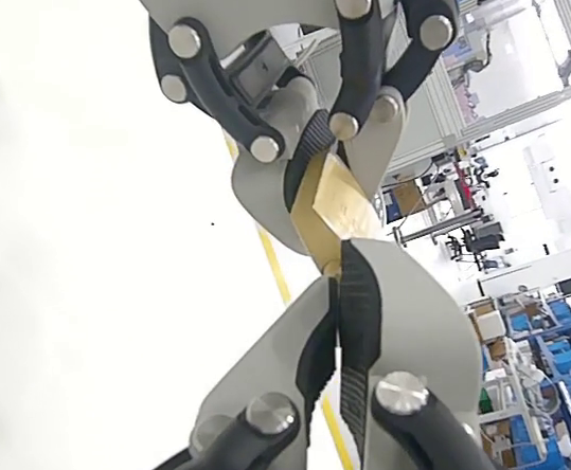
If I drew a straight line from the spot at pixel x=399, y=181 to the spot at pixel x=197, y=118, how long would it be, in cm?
338.2 cm.
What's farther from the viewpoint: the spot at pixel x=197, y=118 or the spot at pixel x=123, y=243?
The spot at pixel x=197, y=118.
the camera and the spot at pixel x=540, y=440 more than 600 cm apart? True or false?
False.
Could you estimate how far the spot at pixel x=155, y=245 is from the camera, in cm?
35.0 cm.
